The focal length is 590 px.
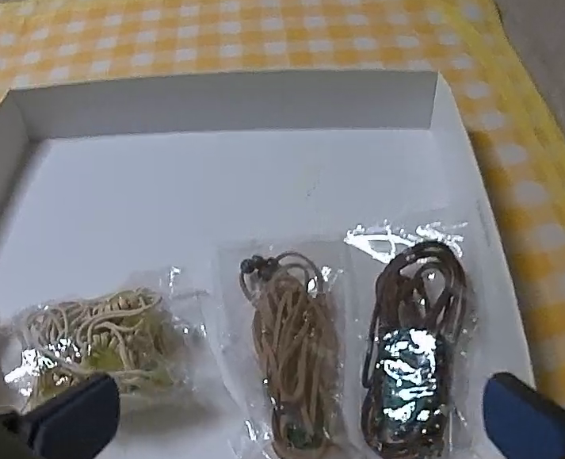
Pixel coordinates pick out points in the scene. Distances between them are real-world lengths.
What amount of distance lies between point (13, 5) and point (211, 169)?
39.1 cm

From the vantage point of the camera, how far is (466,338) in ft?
0.915

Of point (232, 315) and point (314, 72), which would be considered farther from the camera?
point (314, 72)

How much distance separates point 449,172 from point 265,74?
0.453 feet

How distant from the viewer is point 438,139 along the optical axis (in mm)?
391

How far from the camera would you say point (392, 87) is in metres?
0.390

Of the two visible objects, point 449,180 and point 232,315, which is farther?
point 449,180

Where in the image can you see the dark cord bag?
[407,356]

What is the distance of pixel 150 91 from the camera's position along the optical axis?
15.67 inches

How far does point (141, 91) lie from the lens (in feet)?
1.307

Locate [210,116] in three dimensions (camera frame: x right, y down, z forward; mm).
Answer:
(-51, -79, 409)

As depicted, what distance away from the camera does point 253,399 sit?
277 mm

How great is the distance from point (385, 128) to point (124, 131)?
18.9 centimetres

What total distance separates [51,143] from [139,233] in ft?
0.418

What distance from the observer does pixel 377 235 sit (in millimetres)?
341

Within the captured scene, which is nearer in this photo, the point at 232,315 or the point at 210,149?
the point at 232,315

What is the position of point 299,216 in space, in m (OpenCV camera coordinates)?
(0.010, -0.008, 0.360)

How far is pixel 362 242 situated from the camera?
1.117ft
